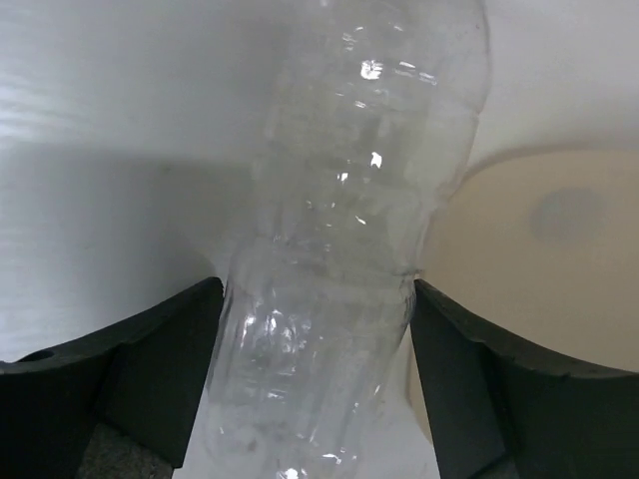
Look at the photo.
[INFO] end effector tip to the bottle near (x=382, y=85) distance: 8.0 centimetres.
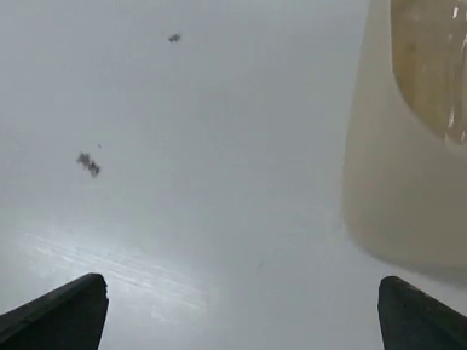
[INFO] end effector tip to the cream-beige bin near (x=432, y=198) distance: 15.0 centimetres.
